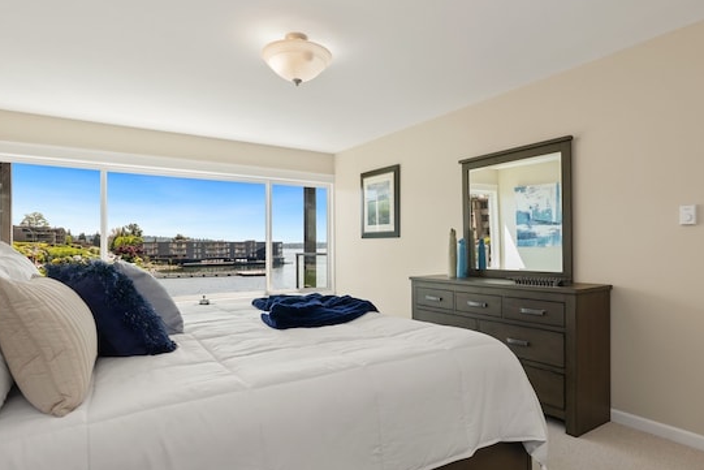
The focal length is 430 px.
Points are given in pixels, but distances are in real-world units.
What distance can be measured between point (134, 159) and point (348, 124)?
2.26 meters

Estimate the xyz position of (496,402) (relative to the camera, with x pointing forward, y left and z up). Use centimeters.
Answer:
(169, -57, -66)

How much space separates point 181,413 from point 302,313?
1091mm

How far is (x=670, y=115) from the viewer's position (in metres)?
2.62

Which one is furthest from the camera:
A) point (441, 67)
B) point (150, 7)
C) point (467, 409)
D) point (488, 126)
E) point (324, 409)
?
point (488, 126)

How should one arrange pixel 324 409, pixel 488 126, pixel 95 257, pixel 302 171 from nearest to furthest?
pixel 324 409
pixel 488 126
pixel 95 257
pixel 302 171

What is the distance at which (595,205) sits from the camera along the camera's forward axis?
3.01m

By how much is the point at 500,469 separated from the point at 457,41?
7.81 feet

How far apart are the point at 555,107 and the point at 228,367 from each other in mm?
2996

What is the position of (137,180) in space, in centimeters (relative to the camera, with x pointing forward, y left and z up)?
(484, 235, 60)

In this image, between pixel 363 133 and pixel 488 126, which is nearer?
pixel 488 126

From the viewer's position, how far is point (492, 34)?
2640 mm

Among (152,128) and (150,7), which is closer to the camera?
(150,7)

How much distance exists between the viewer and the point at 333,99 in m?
3.79

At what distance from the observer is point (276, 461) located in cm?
121

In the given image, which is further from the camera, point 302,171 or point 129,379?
point 302,171

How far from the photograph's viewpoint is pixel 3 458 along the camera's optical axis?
960 millimetres

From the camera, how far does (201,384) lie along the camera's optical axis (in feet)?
4.22

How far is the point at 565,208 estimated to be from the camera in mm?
3162

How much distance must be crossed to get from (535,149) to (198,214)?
378cm

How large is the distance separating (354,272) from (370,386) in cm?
413

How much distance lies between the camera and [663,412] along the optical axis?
2.62 m

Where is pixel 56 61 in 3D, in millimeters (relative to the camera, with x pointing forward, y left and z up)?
(3062, 2028, 1188)
